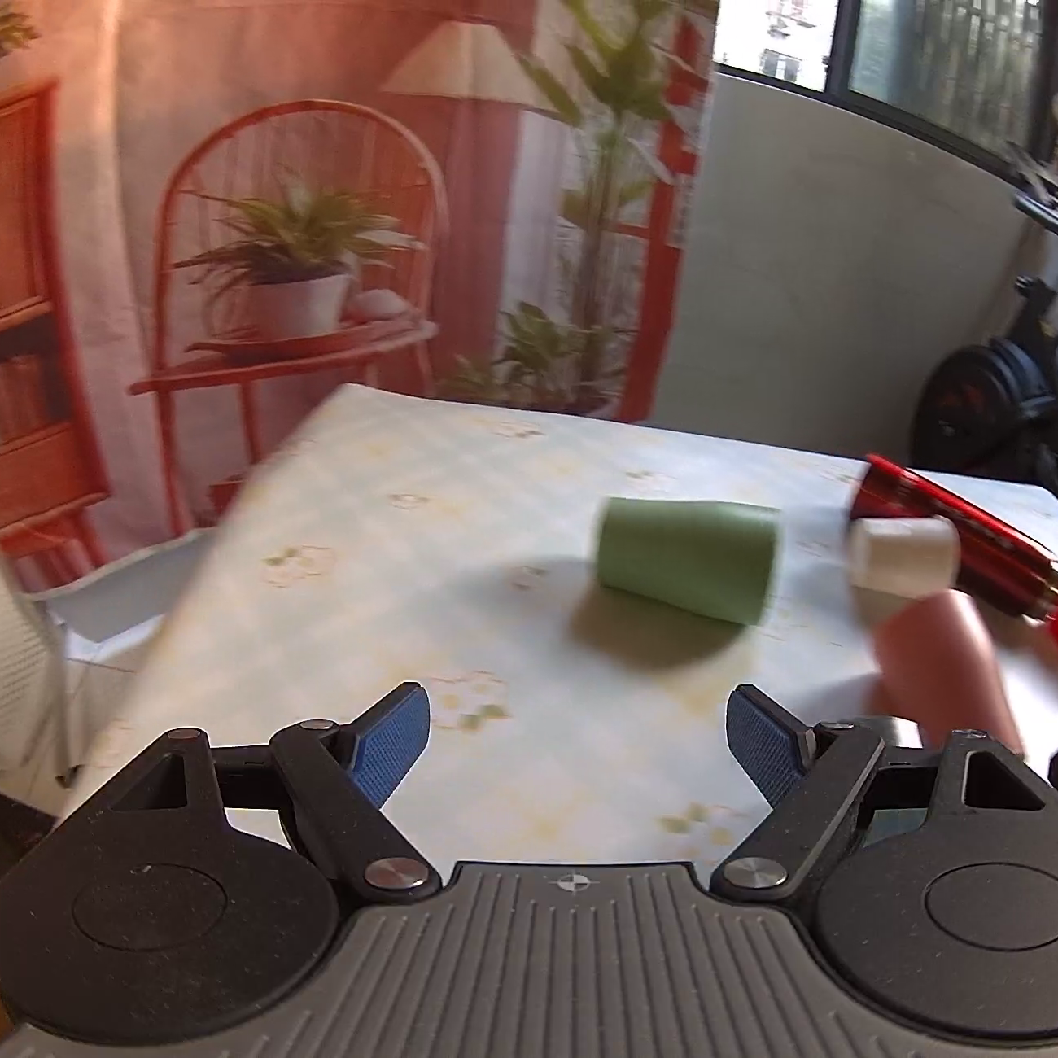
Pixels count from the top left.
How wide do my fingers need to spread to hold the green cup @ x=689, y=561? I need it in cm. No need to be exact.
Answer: Roughly 6 cm.
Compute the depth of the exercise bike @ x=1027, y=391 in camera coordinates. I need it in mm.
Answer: Roughly 1003 mm.
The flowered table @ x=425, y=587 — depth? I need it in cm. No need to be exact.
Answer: Roughly 35 cm.
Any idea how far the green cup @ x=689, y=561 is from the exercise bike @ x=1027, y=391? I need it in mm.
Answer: Roughly 1177 mm.
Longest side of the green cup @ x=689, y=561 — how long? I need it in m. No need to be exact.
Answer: Roughly 0.10 m.
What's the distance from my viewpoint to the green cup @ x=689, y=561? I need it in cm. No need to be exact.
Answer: Roughly 33 cm.
